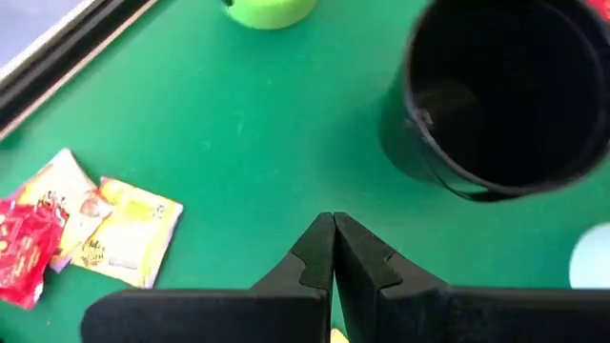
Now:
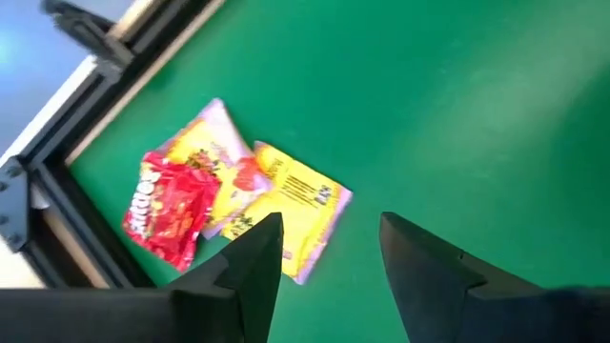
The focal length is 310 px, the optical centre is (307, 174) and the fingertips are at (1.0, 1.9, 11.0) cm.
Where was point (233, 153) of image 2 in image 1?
[78, 189]
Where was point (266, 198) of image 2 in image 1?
[111, 222]
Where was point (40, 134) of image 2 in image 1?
out of view
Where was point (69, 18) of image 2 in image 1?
out of view
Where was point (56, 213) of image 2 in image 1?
out of view
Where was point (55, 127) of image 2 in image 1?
out of view
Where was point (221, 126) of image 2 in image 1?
[68, 169]
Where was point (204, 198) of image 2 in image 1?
[53, 231]
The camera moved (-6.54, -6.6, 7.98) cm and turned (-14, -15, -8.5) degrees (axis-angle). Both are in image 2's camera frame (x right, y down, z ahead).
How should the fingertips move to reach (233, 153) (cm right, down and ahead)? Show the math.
In image 1: (78, 189)
Lens distortion: small
With the camera's turn undone = (78, 189) rotated by (14, 15, 8.5) degrees = (186, 91)
Disparity in y = 91 - 153 = -62 px
Pixels from centre = 91 - 174 = -83 px
Depth = (focal length × move down - pixels from centre × move ahead) / disparity = (310 × (-6.6) - (-83) × 7.98) / (-62) = (-2046 - (-662.34)) / (-62) = -1383.66 / (-62) = 22.3 cm
Right of the camera = (x - centre x) × depth / focal length = (233 - 307) × 22.3 / 310 = -5.3 cm
Down from the camera = (y - centre y) × depth / focal length = (153 - 174) × 22.3 / 310 = -1.5 cm
Offset = (right, down, depth) - fingertips = (-5.3, -1.5, 22.3) - (1.0, 1.9, 11.0) = (-6.3, -3.4, 11.3) cm
Between the fingers? no
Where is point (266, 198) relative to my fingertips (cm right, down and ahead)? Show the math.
In image 1: (111, 222)
Lens distortion: small
With the camera's turn undone = (111, 222) rotated by (14, 15, 8.5) degrees = (211, 124)
Disparity in y = 124 - 198 = -74 px
Pixels from centre = 124 - 174 = -50 px
Depth = (focal length × move down - pixels from centre × move ahead) / disparity = (310 × (-6.6) - (-50) × 7.98) / (-74) = (-2046 - (-399)) / (-74) = -1647 / (-74) = 22.3 cm
Right of the camera = (x - centre x) × depth / focal length = (266 - 307) × 22.3 / 310 = -2.9 cm
Down from the camera = (y - centre y) × depth / focal length = (198 - 174) × 22.3 / 310 = 1.7 cm
Offset = (right, down, depth) - fingertips = (-2.9, 1.7, 22.3) - (1.0, 1.9, 11.0) = (-3.9, -0.2, 11.3) cm
Between the fingers? no
